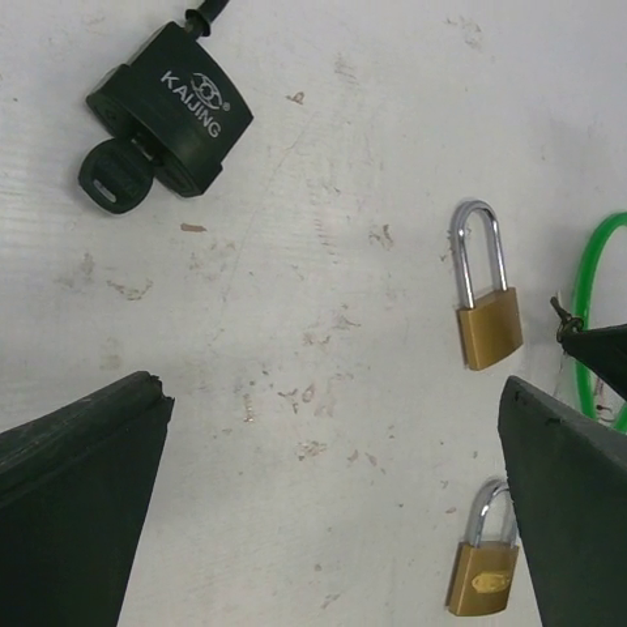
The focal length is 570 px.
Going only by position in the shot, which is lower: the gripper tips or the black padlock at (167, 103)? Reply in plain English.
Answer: The gripper tips are lower in the shot.
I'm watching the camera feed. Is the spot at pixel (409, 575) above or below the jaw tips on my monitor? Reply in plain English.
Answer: The spot at pixel (409, 575) appears below the jaw tips in the picture.
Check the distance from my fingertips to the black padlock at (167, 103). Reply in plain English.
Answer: From the fingertips, the distance to the black padlock at (167, 103) comes to 14.6 centimeters.
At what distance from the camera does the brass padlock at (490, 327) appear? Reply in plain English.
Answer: The range from the camera to the brass padlock at (490, 327) is 40.1 centimeters.
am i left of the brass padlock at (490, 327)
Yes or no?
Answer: yes
